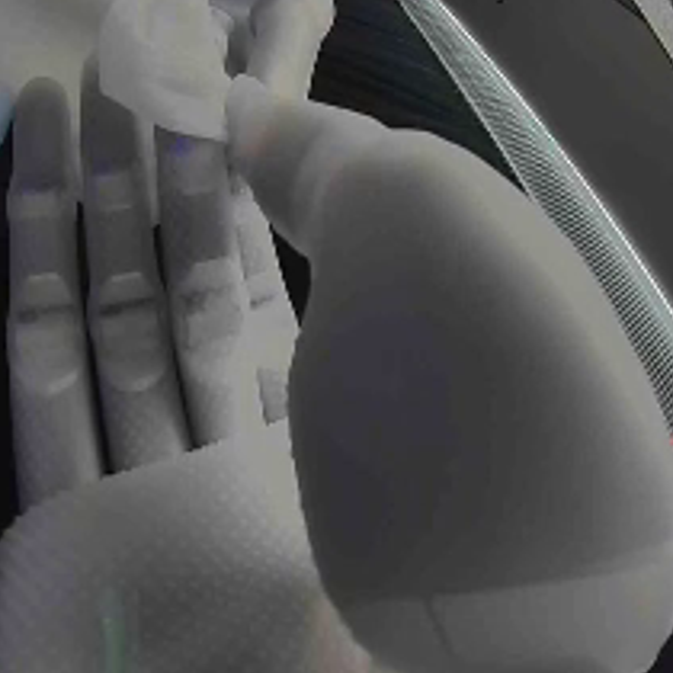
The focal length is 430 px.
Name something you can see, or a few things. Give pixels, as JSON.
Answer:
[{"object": "mask", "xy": [68, 14]}]

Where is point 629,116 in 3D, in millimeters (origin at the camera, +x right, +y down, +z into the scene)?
(1056, -577, 1222)

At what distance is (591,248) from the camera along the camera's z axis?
4.645 feet

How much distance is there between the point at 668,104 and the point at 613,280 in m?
0.529

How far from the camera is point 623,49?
1191 mm

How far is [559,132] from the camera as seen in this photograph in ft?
5.003

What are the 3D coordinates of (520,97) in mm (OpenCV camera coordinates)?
(841, -833, 1686)

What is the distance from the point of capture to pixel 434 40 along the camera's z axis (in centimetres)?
221.2

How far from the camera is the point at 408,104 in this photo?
5.512 ft

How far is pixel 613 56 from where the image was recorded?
123.6 centimetres

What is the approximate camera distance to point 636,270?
126.0 centimetres

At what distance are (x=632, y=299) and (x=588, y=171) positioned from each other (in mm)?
442

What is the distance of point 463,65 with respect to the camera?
6.591 ft
